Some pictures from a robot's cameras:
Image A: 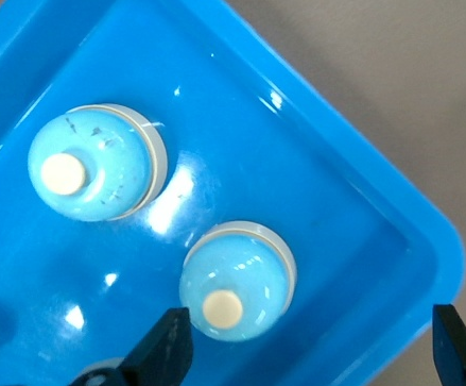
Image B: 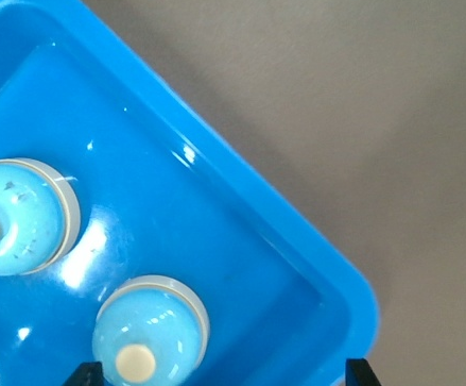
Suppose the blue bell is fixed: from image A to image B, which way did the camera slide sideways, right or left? right
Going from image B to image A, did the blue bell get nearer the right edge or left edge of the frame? right edge
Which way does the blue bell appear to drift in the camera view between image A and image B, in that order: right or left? left
